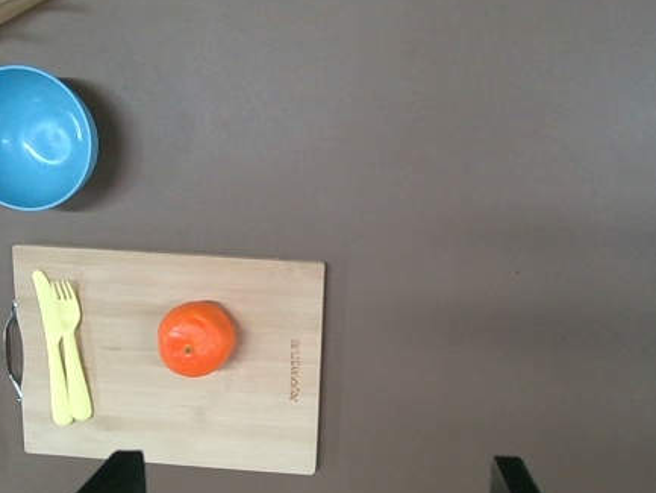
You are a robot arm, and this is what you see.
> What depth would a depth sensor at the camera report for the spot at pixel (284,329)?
It's roughly 62.3 cm from the lens.
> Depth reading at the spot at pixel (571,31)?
Somewhere near 56.8 cm.
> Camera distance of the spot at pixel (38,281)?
Somewhere near 63.3 cm.
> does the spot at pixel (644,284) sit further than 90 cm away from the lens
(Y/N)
N
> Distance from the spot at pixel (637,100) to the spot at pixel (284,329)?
Around 42.7 cm.
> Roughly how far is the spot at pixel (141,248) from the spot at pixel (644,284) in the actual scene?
It's about 53.2 cm.
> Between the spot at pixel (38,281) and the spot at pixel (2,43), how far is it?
It comes to 24.6 cm.
